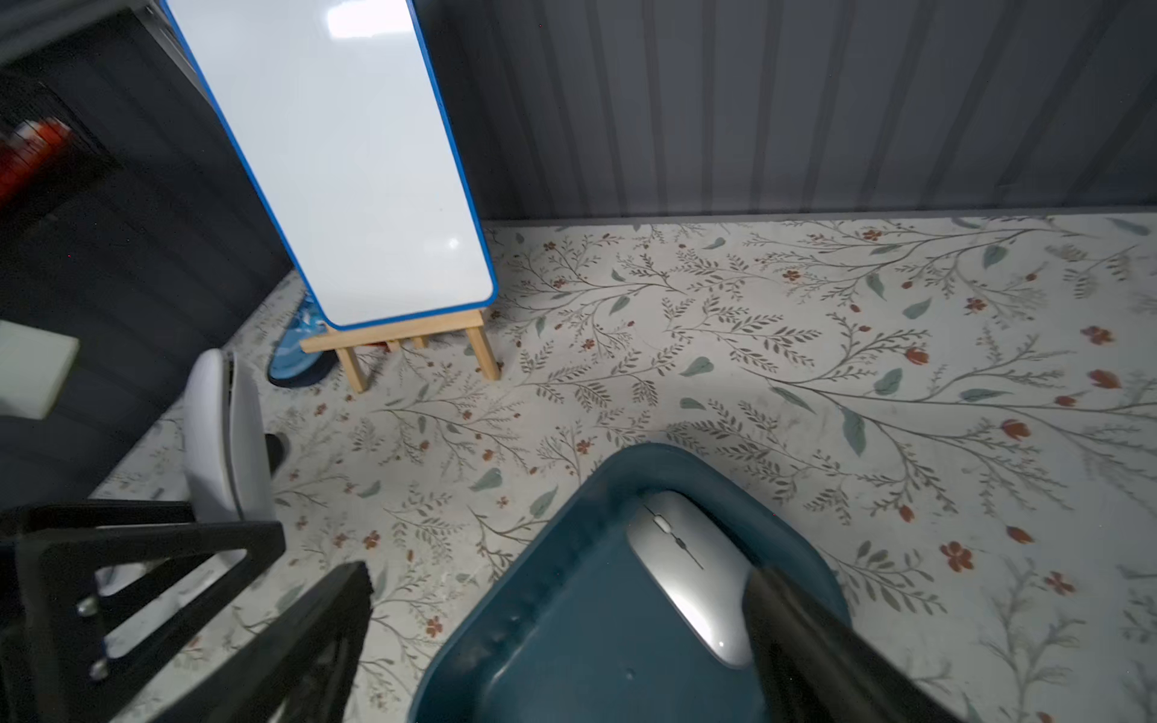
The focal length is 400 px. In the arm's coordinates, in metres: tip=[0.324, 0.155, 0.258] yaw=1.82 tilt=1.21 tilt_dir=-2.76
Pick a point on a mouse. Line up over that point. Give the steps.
Mouse: at (696, 566)
Spot straight below the gripper: (673, 683)
Offset right in the image: about 0.028 m
Offset up in the image: about 0.057 m
Image right, in the arm's axes = (cos(yaw), sin(yaw)) = (cos(1.82), sin(1.82)) = (-0.247, 0.969)
Image up, in the arm's axes = (-sin(yaw), cos(yaw)) = (-0.969, -0.247)
Move = offset right * image right + offset up * image up = 0.028 * (-0.247, 0.969) + 0.057 * (-0.969, -0.247) = (-0.062, 0.013) m
Goal = tip + move = (0.324, 0.155) + (-0.062, 0.013) = (0.262, 0.168) m
Length of the move = sqrt((-0.062)^2 + 0.013^2) = 0.063 m
Already lined up (within 0.02 m)? 0.063 >= 0.02, so no
